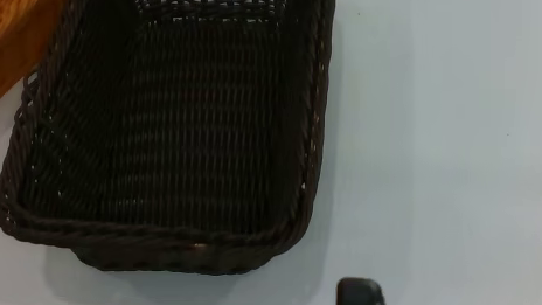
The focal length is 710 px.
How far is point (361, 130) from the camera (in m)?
0.57
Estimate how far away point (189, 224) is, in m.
0.53
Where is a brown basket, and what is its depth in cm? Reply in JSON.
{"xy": [166, 145], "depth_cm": 56.8}
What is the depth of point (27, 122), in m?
0.48
